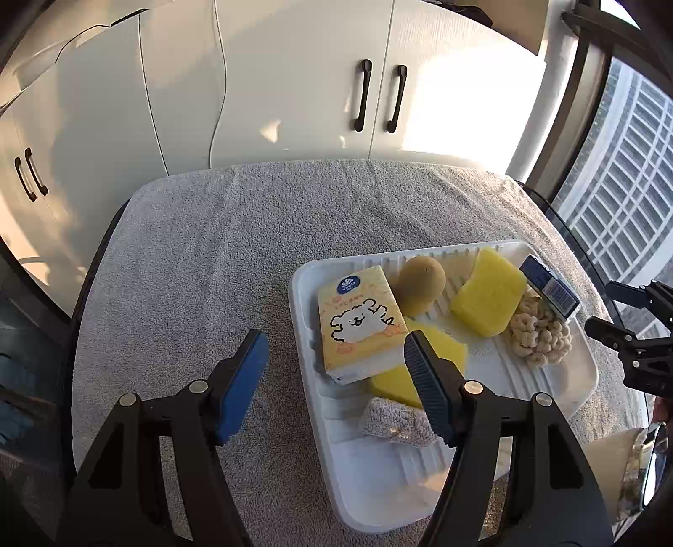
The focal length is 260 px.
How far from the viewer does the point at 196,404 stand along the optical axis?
0.06m

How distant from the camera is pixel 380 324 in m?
0.15

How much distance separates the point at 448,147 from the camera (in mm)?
460

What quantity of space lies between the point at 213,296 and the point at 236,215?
10.7cm

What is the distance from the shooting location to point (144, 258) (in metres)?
0.22

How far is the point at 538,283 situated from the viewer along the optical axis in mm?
185

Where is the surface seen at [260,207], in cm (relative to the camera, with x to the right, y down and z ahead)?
(-8.4, -7.1, 28.4)

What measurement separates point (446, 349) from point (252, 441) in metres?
0.15

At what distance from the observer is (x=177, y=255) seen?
230mm

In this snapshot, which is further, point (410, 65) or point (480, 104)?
point (480, 104)

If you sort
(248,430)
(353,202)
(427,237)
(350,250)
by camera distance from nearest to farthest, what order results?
(248,430) < (350,250) < (427,237) < (353,202)

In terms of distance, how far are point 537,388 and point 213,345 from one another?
28.7 cm

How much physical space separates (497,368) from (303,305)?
0.17 metres

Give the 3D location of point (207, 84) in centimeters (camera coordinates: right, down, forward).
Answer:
(-19.1, -27.8, 28.2)

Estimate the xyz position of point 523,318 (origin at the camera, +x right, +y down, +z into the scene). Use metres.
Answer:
(0.170, 0.044, 0.185)

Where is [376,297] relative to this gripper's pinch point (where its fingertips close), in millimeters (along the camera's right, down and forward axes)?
(27, -17, 35)

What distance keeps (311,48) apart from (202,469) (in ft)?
1.44

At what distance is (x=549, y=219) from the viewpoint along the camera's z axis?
0.36 m

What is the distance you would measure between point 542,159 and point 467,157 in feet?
0.73

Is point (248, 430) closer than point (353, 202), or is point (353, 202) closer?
point (248, 430)

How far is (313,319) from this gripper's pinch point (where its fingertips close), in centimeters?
4.9

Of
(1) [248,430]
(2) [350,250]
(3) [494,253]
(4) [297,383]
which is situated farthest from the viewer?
(2) [350,250]

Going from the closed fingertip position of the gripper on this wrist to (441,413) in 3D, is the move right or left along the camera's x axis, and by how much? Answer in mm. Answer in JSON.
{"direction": "right", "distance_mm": 35}

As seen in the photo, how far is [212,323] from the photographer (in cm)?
19.0

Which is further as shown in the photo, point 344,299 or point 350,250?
point 350,250

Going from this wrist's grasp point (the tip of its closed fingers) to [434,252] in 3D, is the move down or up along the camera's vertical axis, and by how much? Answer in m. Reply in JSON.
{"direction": "up", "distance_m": 0.050}

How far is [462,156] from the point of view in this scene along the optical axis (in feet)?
1.58
